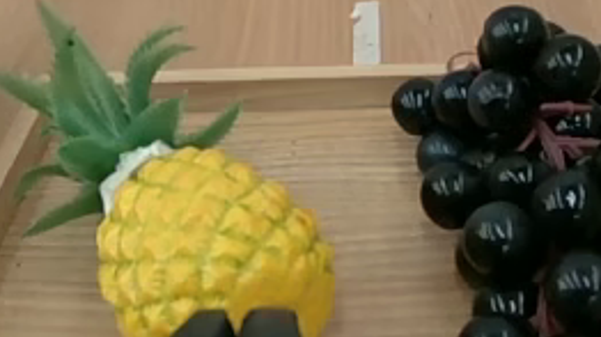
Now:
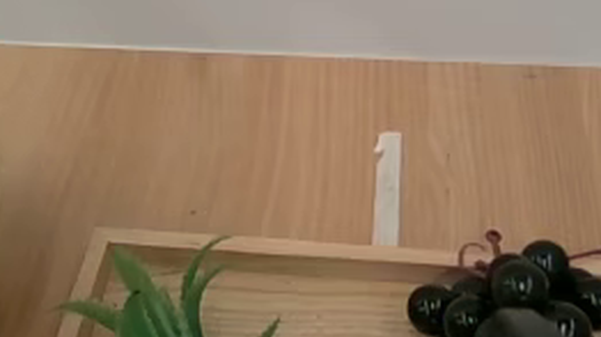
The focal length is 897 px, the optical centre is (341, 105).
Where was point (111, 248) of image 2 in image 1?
hidden
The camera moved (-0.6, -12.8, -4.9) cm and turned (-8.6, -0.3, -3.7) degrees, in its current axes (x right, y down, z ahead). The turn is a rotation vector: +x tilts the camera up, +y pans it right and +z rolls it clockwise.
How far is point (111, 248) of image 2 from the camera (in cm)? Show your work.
Same point in image 1: hidden, so can't triangulate
Depth ≈ 39.6 cm
